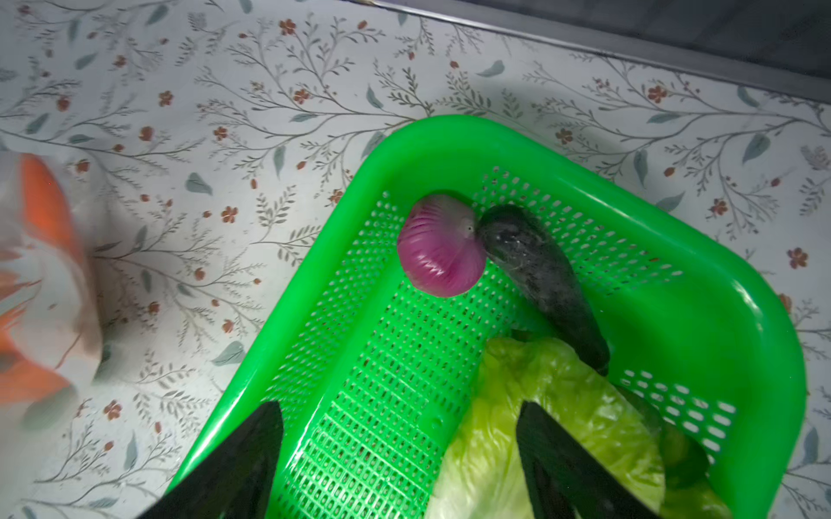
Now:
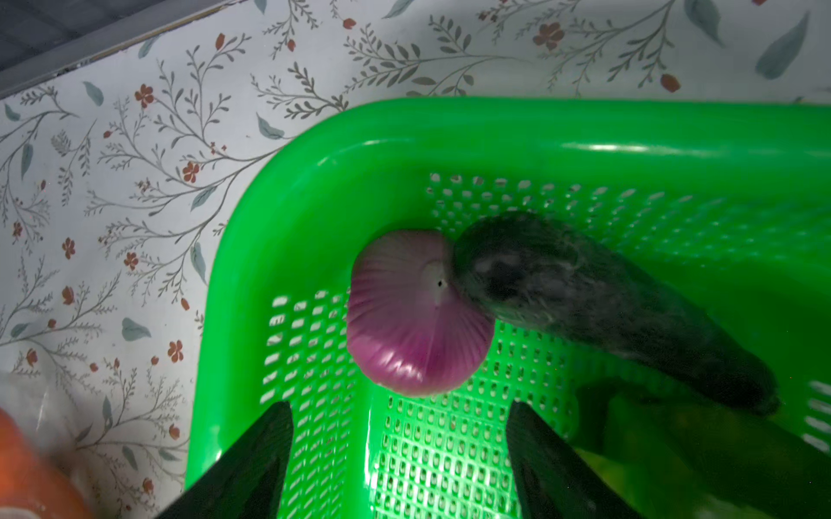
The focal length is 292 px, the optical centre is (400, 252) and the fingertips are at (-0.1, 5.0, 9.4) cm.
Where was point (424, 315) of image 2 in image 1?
[457, 239]
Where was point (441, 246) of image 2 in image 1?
[472, 212]
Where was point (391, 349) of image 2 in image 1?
[426, 252]
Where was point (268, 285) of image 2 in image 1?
[385, 183]
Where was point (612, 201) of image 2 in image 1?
[569, 219]
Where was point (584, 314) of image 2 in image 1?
[537, 269]
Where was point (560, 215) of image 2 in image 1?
[543, 219]
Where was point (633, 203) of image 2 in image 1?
[578, 224]
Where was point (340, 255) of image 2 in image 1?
[416, 191]
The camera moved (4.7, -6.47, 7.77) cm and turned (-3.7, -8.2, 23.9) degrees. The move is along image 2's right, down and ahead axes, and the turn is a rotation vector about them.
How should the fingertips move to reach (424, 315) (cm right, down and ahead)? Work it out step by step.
In image 1: (457, 239)
Lens distortion: small
Without the rotation = (457, 239) rotated by (3.7, 8.2, -23.9) degrees = (487, 188)
Disparity in y = 188 - 315 = -127 px
Pixels from centre = 188 - 252 = -64 px
Depth = (focal length * move down - pixels from centre * move ahead) / disparity = (292 * (-6.47) - (-64) * 7.77) / (-127) = (-1889.24 - (-497.28)) / (-127) = -1391.96 / (-127) = 11.0 cm
Right of the camera: about 0.9 cm
Down from the camera: about 2.2 cm
From the fingertips = (right, down, depth) - fingertips = (0.9, 2.2, 11.0) - (-0.1, 5.0, 9.4) = (1.0, -2.8, 1.6) cm
Would closing now pinch that exact spot? no
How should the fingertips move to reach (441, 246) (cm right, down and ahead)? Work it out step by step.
In image 1: (472, 212)
Lens distortion: small
Without the rotation = (472, 212) rotated by (3.7, 8.2, -23.9) degrees = (490, 155)
Disparity in y = 155 - 246 = -91 px
Pixels from centre = 155 - 252 = -97 px
Depth = (focal length * move down - pixels from centre * move ahead) / disparity = (292 * (-6.47) - (-97) * 7.77) / (-91) = (-1889.24 - (-753.69)) / (-91) = -1135.55 / (-91) = 12.5 cm
Right of the camera = (x - centre x) * depth / focal length = (441 - 400) * 12.5 / 292 = 1.8 cm
Down from the camera = (y - centre y) * depth / focal length = (246 - 252) * 12.5 / 292 = -0.3 cm
From the fingertips = (right, down, depth) - fingertips = (1.8, -0.3, 12.5) - (-0.1, 5.0, 9.4) = (1.9, -5.3, 3.1) cm
Would closing now pinch that exact spot? no
